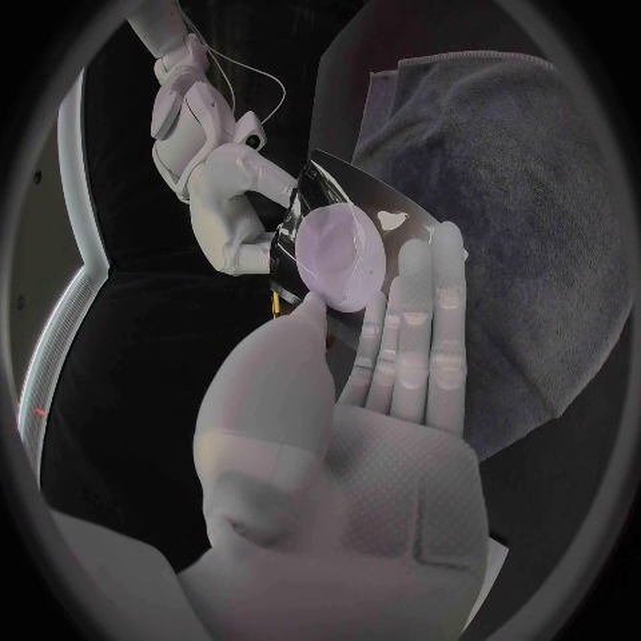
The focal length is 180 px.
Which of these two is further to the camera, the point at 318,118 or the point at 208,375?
the point at 208,375

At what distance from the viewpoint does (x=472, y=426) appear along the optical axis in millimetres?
93

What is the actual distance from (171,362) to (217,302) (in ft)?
1.242

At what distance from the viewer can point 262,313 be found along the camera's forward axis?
959 millimetres

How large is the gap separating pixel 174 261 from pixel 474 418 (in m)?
1.690

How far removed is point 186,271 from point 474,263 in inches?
58.04

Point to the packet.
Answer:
(362, 194)

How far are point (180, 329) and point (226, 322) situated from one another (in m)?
0.275

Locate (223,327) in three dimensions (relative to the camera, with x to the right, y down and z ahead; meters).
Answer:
(-0.528, 0.025, 0.869)

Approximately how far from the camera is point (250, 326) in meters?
0.901

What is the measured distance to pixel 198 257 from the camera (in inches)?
45.46

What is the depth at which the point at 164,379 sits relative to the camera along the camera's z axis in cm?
64.8

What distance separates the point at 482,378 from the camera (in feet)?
0.292

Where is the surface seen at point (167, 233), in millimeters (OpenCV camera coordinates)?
(-1215, -554, 1031)

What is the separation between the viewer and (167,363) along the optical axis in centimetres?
69.3

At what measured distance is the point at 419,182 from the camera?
0.419 feet

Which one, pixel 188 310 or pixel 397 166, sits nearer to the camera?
pixel 397 166

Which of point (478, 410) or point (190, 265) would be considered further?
point (190, 265)
